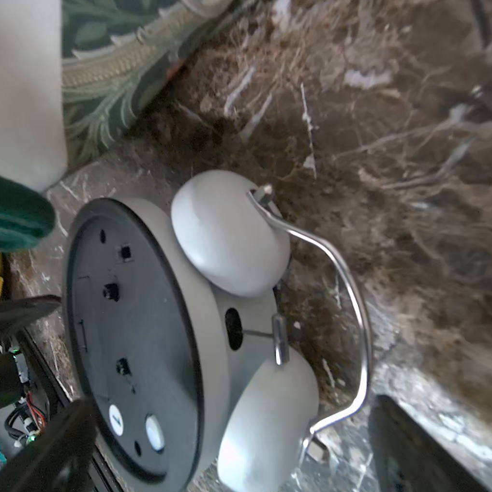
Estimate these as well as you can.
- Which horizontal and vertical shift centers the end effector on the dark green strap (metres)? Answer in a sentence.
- To line the gripper up with the dark green strap, it should move 0.08 meters to the left and 0.04 meters up.
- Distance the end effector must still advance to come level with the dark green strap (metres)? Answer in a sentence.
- The forward offset of the dark green strap from the gripper's fingertips along the gripper's axis is 0.04 meters.
